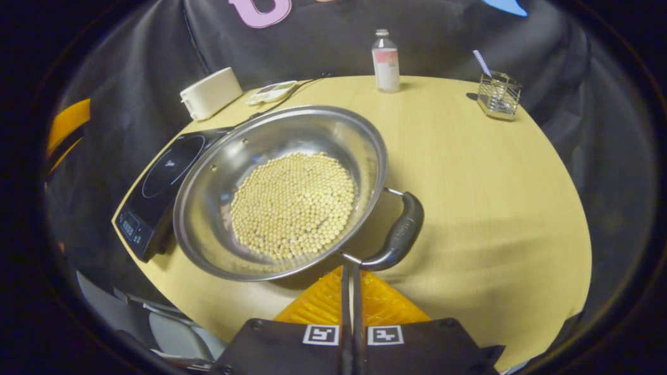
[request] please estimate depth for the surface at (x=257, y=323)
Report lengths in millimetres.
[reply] Roughly 68 millimetres
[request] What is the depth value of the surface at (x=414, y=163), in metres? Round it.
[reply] Roughly 0.28 metres
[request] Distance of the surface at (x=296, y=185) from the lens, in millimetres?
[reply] Roughly 280 millimetres
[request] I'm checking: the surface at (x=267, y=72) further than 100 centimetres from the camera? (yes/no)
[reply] No
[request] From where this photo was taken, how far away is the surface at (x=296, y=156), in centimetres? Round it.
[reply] Roughly 32 centimetres
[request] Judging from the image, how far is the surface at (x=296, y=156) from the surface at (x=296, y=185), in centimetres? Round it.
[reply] Roughly 6 centimetres
